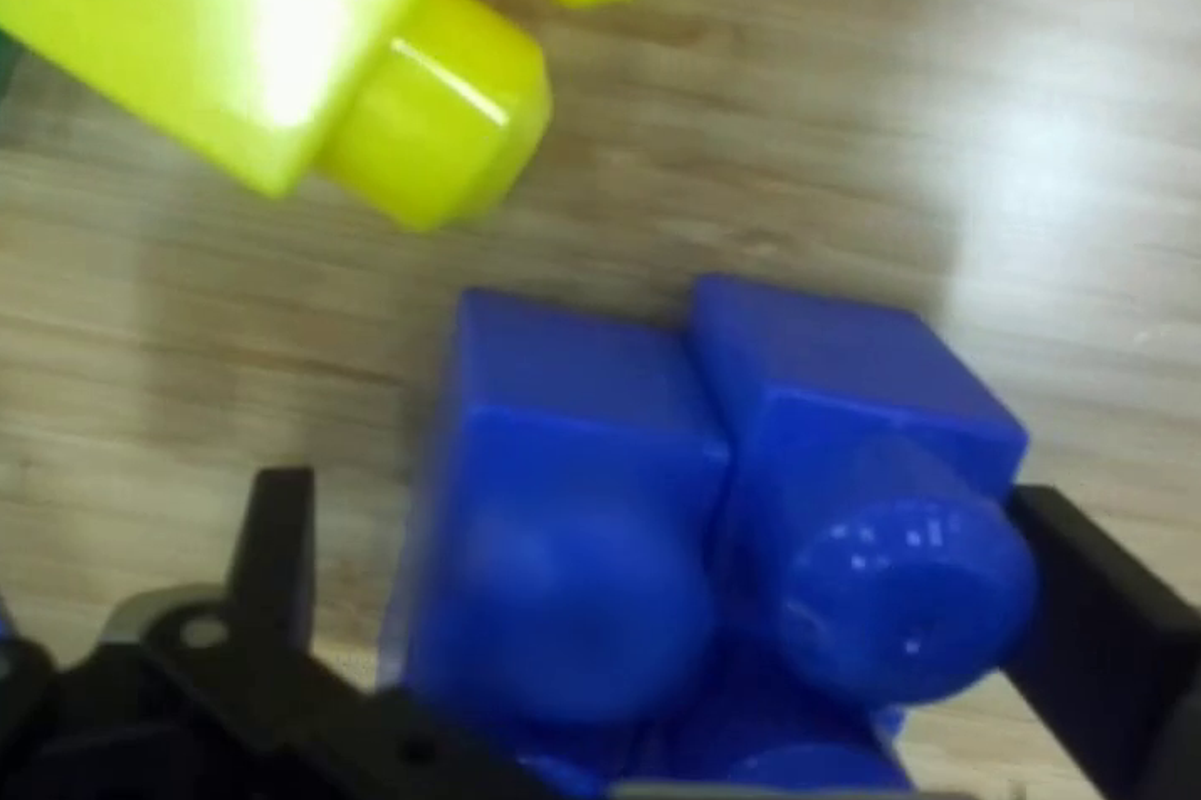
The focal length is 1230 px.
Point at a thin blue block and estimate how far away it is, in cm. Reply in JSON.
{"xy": [872, 563], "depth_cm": 12.5}
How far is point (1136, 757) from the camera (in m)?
0.128
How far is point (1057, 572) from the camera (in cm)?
14.2
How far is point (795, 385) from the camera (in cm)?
13.9
